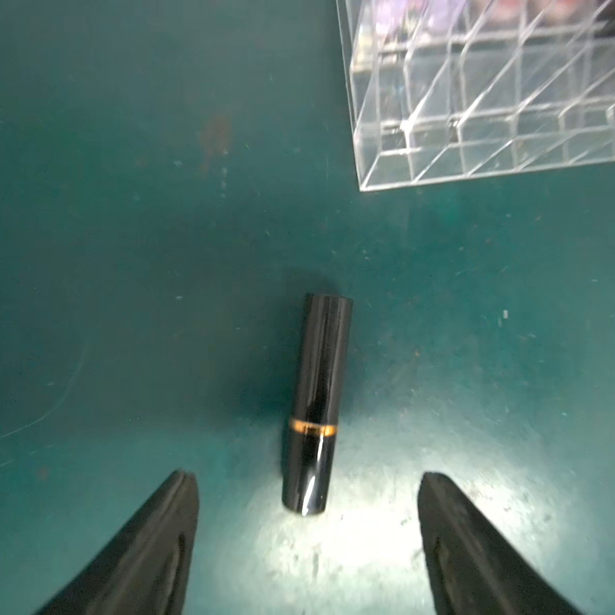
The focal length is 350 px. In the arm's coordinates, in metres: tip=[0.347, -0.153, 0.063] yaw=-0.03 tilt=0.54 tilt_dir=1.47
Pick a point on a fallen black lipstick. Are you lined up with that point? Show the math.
Fallen black lipstick: pixel (314, 393)
Where the gripper would land: (305, 450)
Gap right in the image ≈ 0.004 m
Gap up in the image ≈ 0.019 m
Image right, in the arm's axes = (cos(yaw), sin(yaw)) = (cos(-0.03), sin(-0.03)) = (1.000, -0.030)
Image up, in the arm's axes = (-sin(yaw), cos(yaw)) = (0.030, 1.000)
Move = gap right · image right + gap up · image up = 0.004 · (1.000, -0.030) + 0.019 · (0.030, 1.000) = (0.005, 0.019) m
Target = tip + move = (0.347, -0.153) + (0.005, 0.019) = (0.352, -0.134) m
Distance to move = √(0.005² + 0.019²) = 0.01965 m
Lined up (within 0.02 m)? 0.01965 < 0.02, so yes
